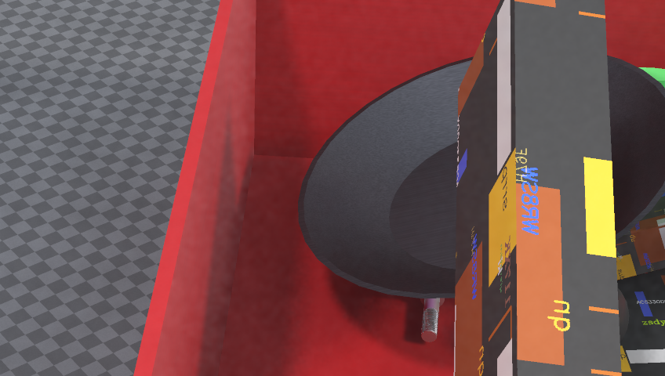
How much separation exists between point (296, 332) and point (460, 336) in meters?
0.158

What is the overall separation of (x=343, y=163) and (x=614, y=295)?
0.243 m

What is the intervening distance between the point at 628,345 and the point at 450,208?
0.110 meters

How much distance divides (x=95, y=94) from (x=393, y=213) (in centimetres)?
26.7

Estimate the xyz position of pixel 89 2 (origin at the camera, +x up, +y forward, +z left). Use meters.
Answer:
(0.125, 1.016, 0.164)

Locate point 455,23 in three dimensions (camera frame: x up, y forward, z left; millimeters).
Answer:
(89, 814, -66)

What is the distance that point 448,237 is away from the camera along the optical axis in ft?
2.314

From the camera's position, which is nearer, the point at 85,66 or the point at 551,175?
the point at 551,175

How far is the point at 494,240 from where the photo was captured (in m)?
0.570

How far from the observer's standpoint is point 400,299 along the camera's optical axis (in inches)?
30.28

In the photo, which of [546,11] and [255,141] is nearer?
[546,11]

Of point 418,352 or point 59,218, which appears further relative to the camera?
point 59,218

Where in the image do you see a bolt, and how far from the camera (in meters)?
(430, 318), 0.742 meters

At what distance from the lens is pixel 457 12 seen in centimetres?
81.0

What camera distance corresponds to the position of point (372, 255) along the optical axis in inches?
27.57

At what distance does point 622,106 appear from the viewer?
2.380ft

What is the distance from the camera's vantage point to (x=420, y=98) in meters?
0.777

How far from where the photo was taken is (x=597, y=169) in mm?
560
